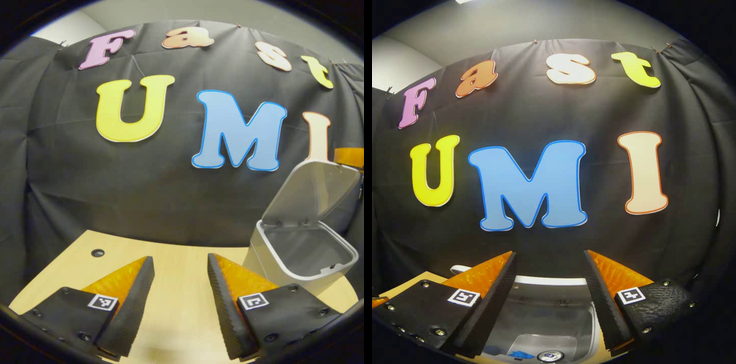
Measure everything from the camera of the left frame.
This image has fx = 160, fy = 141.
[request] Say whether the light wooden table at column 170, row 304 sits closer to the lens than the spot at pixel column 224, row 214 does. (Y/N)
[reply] Y
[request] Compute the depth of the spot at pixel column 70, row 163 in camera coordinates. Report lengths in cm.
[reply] 64.3 cm
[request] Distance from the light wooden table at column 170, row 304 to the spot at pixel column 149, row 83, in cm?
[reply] 92.5 cm
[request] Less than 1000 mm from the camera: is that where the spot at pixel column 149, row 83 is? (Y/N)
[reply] Y
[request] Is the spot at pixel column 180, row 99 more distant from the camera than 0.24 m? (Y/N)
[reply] Y
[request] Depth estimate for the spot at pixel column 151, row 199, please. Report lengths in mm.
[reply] 662 mm
